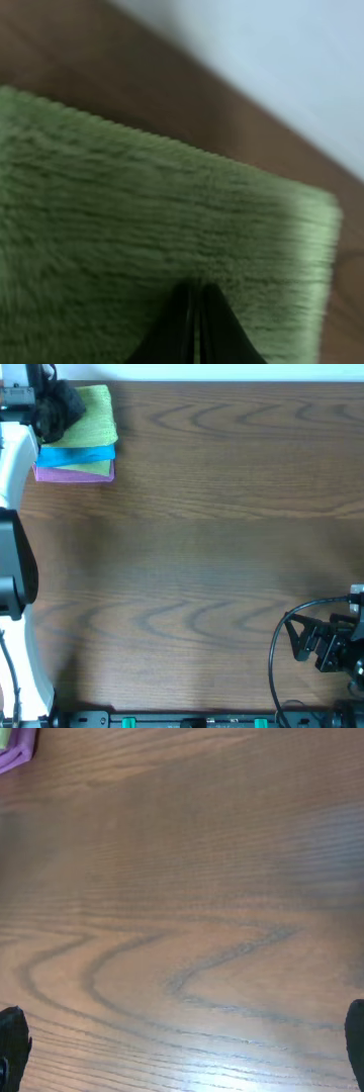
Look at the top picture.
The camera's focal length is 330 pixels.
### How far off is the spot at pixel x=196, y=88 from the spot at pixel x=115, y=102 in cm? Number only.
7.0

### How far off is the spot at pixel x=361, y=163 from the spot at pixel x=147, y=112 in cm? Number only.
26.5

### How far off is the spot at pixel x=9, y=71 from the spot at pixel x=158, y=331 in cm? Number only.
18.5

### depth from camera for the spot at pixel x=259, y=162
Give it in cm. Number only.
28.7

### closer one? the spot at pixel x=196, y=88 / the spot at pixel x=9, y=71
spot at pixel x=9, y=71

